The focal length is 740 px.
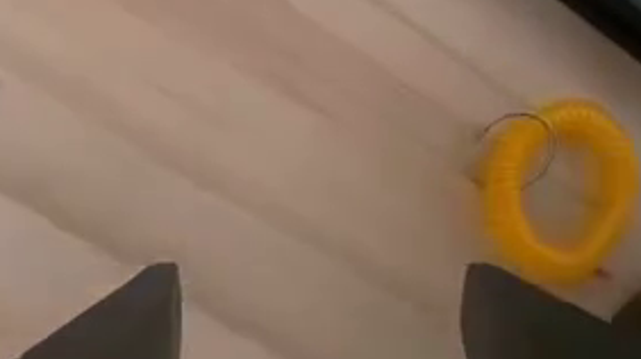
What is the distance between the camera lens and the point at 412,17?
0.207 meters

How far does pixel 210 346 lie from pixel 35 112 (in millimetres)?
73

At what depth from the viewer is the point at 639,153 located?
0.231 metres

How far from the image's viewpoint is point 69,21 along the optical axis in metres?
0.176

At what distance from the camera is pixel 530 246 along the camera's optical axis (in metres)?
0.209

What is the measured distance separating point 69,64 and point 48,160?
0.024 metres

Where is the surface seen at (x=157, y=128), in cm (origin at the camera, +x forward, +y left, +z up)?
(18.3, 4.2, 1.3)

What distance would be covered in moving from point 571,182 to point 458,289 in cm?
4.7

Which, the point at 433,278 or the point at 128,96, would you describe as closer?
the point at 128,96

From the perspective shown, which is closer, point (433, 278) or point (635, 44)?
point (433, 278)

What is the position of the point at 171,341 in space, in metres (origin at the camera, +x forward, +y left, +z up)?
(0.091, 0.019, -0.020)

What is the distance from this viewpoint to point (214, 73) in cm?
18.8

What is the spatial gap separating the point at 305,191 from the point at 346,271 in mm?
24

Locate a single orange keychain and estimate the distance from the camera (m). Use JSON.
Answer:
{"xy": [560, 189], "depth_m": 0.220}

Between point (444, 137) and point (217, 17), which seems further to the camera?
point (444, 137)

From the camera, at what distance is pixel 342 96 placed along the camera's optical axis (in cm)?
19.9

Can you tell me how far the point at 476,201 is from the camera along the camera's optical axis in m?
0.212

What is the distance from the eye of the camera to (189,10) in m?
0.186
